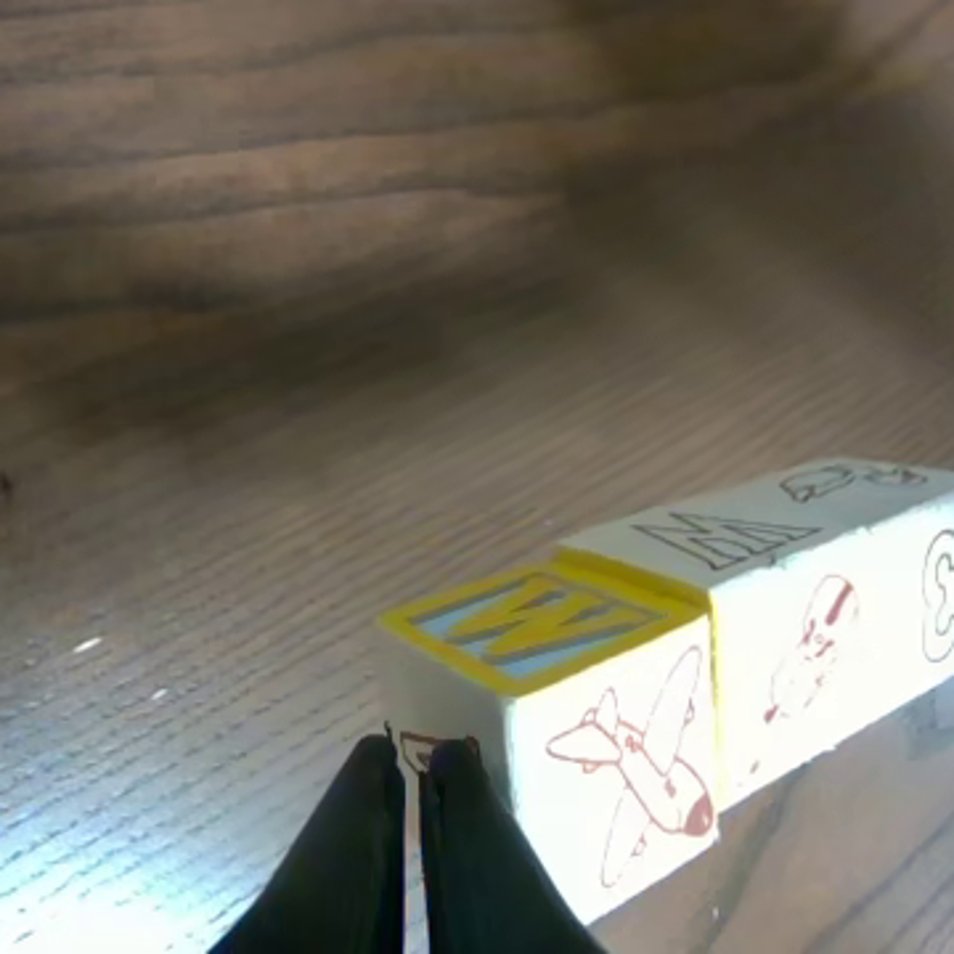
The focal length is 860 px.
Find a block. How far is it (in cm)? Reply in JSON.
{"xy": [830, 555], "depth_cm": 10.6}
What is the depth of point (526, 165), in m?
0.234
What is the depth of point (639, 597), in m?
0.101
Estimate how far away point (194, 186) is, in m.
0.189
